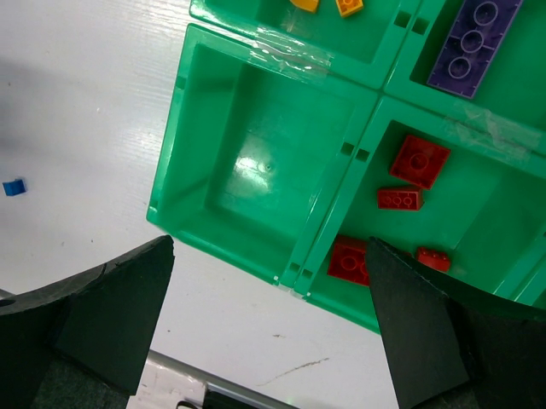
To check whether a tray fits between them, you run a ruler from the tiny blue plastic lego brick at (14, 187) toward the red plastic lego brick at (421, 158). Which way in the picture does it point, left or right?
right
For someone facing the camera, would it be right to tell them the tiny blue plastic lego brick at (14, 187) is on their left compared to the red plastic lego brick at (421, 158)?
no
By the rule that equal-sized things look smaller with distance, which of two equal-sized objects at these positions would seem largest, the purple brick at (482, 23) or the tiny blue plastic lego brick at (14, 187)?
the purple brick
Of two statements, 'the purple brick at (482, 23) is left of the centre' and 'the purple brick at (482, 23) is right of the centre', which is false, the second or the first?
the first
For someone facing the lens head-on, which arm, right or left, could reach the purple brick at (482, 23) without crossing their body?
left
